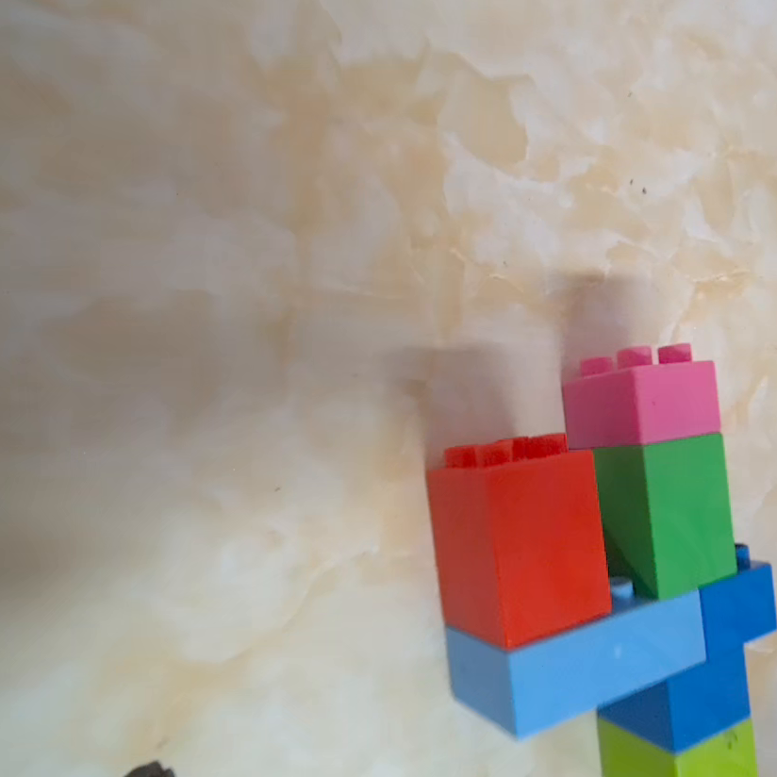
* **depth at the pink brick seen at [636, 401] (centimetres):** 17.3
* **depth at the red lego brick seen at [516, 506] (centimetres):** 15.3
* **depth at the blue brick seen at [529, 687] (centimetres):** 15.1
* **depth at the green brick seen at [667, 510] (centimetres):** 17.7
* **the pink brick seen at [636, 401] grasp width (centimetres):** 2.5
